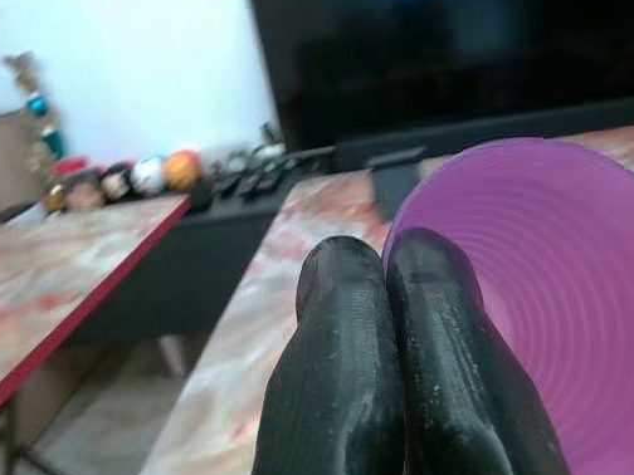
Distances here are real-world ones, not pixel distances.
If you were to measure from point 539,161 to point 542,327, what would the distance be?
5.1 centimetres

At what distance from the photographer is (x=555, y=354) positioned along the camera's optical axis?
0.13m

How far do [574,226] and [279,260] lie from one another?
513 millimetres

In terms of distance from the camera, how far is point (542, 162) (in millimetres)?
114

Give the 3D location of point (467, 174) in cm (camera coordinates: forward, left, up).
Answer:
(11.8, -3.5, 1.5)

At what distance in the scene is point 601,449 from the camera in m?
0.10

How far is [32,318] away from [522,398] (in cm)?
68.8

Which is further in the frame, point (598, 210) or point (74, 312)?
point (74, 312)

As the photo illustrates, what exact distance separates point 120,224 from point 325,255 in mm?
880

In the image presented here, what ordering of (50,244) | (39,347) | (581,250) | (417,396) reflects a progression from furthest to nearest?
(50,244), (39,347), (581,250), (417,396)

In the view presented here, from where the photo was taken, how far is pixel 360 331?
6.7cm

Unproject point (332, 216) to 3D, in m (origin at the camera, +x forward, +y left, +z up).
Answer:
(0.718, -0.022, 0.030)

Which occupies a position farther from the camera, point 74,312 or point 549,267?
point 74,312

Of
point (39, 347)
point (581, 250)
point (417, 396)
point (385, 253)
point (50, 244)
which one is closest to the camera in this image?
point (417, 396)

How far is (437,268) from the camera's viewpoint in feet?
0.26

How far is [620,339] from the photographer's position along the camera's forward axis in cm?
11.7

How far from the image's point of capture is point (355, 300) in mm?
73

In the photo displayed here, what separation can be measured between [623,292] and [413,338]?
7.8 centimetres

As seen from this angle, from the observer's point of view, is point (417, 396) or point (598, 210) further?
point (598, 210)

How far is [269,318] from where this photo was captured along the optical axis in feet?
1.65

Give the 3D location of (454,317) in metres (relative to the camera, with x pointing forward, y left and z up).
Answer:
(0.069, -0.019, -0.011)

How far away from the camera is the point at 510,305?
0.15m

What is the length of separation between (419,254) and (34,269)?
83.6 cm
